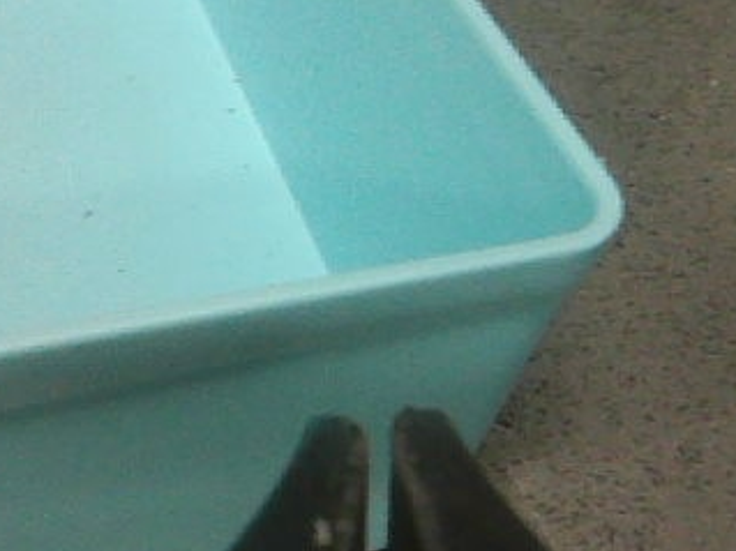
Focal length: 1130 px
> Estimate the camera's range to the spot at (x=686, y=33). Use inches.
The distance from the camera to the spot at (x=686, y=33) is 16.7 in.
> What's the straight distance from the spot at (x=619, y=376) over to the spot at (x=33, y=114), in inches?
The distance from the spot at (x=619, y=376) to the spot at (x=33, y=114) is 7.0 in.
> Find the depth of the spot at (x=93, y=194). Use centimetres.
From the viewpoint of this photo, the spot at (x=93, y=194) is 30.5 cm away.
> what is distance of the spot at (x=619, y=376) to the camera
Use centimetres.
In camera coordinates, the spot at (x=619, y=376) has a depth of 29.8 cm.
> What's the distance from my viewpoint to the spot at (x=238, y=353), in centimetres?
The spot at (x=238, y=353) lies at roughly 16.7 cm from the camera.
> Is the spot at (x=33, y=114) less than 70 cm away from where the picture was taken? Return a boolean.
True
